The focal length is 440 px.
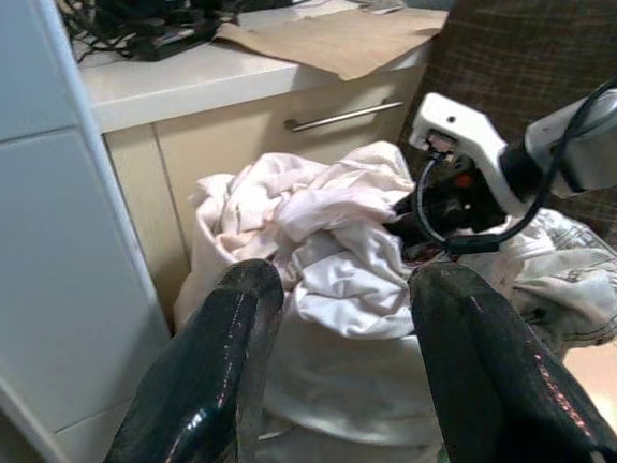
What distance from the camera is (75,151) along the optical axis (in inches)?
11.73

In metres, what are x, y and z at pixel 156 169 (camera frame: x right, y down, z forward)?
(-0.197, -0.080, 0.565)

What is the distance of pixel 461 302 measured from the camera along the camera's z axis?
7.5 centimetres

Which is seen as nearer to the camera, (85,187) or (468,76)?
(85,187)

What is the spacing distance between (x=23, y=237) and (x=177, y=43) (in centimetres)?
43.7

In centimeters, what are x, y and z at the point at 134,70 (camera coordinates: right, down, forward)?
(-22.9, -21.3, 57.4)

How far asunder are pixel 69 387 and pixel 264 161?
31.6 cm

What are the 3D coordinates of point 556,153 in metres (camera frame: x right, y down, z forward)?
(0.159, -0.050, 0.281)

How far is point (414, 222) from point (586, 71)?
400 mm

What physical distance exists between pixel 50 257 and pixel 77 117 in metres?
0.111

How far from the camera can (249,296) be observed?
0.078 metres

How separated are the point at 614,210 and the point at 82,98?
57.6cm

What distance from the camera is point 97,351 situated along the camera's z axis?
1.320ft

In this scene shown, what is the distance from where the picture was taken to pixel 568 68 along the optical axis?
1.885ft

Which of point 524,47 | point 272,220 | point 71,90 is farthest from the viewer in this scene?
point 524,47

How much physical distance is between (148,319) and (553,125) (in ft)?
1.256

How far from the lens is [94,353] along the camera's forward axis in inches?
15.79

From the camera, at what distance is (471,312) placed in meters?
0.072

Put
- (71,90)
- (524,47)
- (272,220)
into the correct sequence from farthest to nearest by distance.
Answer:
(524,47) > (272,220) > (71,90)

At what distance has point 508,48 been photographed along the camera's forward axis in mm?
634

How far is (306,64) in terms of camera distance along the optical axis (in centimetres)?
61.9

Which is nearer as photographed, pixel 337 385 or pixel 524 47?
pixel 337 385

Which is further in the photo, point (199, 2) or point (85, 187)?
point (199, 2)
